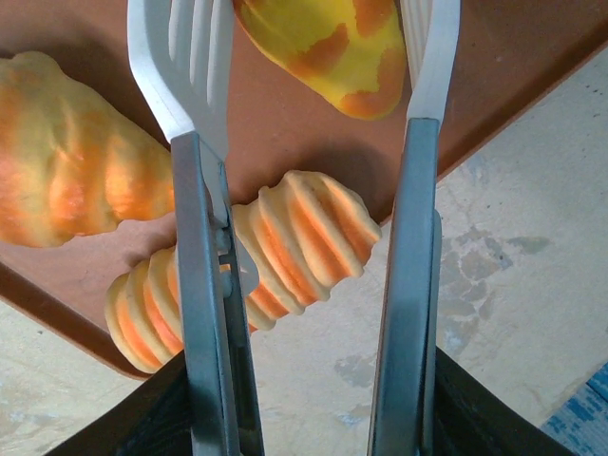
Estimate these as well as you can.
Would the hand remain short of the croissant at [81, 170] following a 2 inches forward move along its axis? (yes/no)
Yes
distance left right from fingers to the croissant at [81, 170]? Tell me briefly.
Estimate: 3.5 inches left.
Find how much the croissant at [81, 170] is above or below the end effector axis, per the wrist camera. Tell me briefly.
It's 1.0 inches up.
